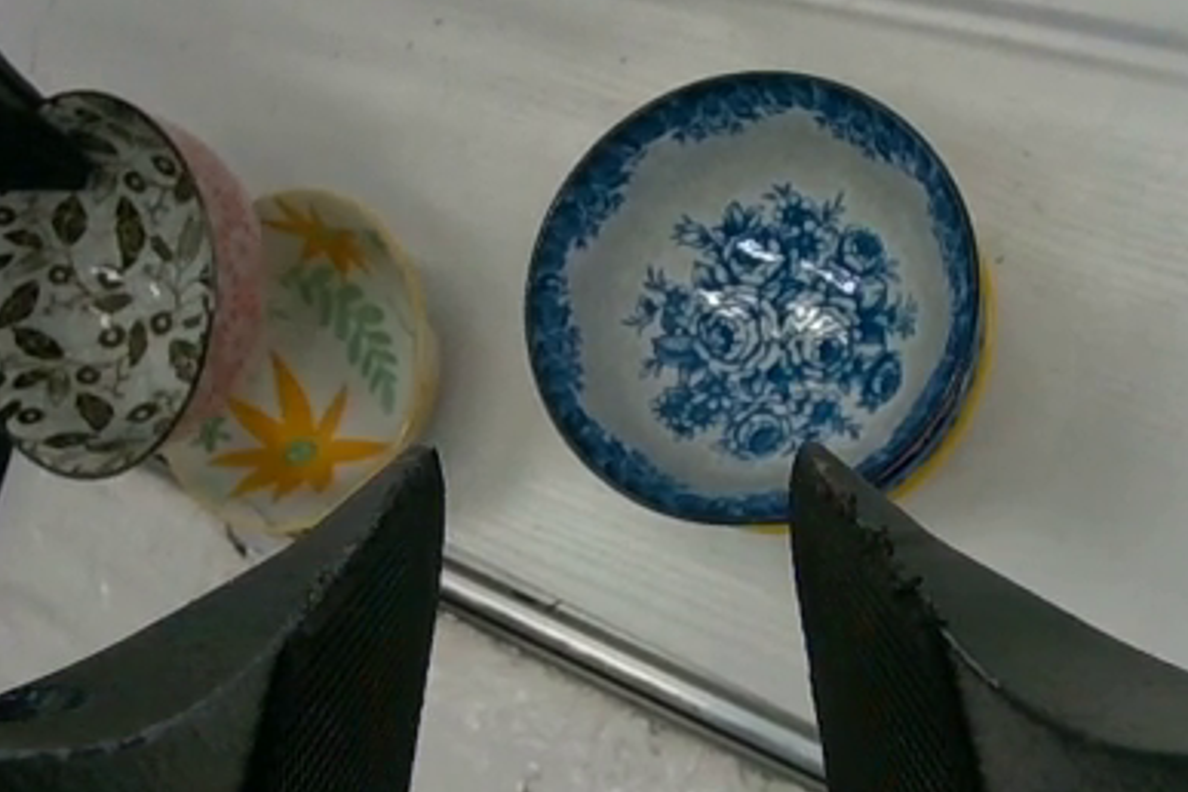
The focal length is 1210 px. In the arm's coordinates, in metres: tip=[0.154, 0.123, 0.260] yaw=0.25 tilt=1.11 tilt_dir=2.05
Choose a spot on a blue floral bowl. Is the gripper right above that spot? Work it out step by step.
Blue floral bowl: pixel (759, 262)
Spot straight below the gripper: (962, 478)
Gap right in the image ≈ -0.043 m
Gap up in the image ≈ 0.059 m
Image right, in the arm's axes = (cos(yaw), sin(yaw)) = (cos(0.25), sin(0.25)) = (0.969, 0.247)
Image up, in the arm's axes = (-sin(yaw), cos(yaw)) = (-0.247, 0.969)
Move = gap right · image right + gap up · image up = -0.043 · (0.969, 0.247) + 0.059 · (-0.247, 0.969) = (-0.056, 0.047) m
Target = tip + move = (0.154, 0.123) + (-0.056, 0.047) = (0.098, 0.170) m
Distance to move = √((-0.056)² + 0.047²) = 0.073 m
Lined up (within 0.02 m)? 0.073 ≥ 0.02, so no
